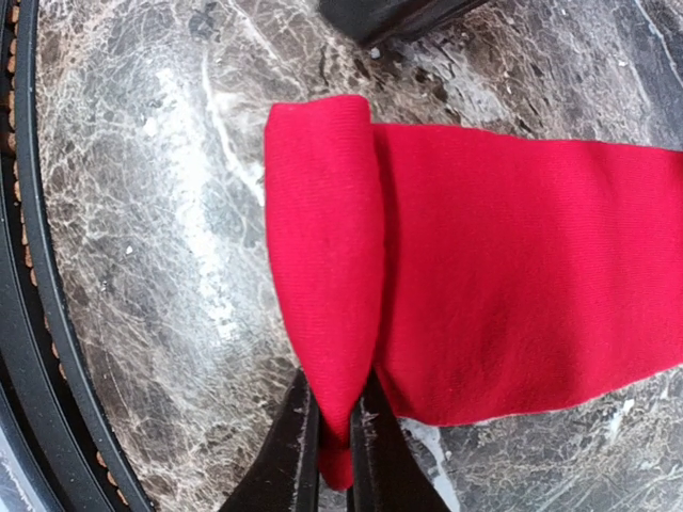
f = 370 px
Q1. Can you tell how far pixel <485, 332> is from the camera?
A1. 85 millimetres

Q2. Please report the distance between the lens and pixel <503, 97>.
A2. 89 millimetres

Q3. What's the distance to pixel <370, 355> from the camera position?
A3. 73 millimetres

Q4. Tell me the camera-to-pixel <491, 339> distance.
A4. 86 millimetres

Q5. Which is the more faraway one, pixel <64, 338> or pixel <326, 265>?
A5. pixel <64, 338>

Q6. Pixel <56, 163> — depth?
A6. 87 millimetres

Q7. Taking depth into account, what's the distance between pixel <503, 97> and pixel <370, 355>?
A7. 79 millimetres

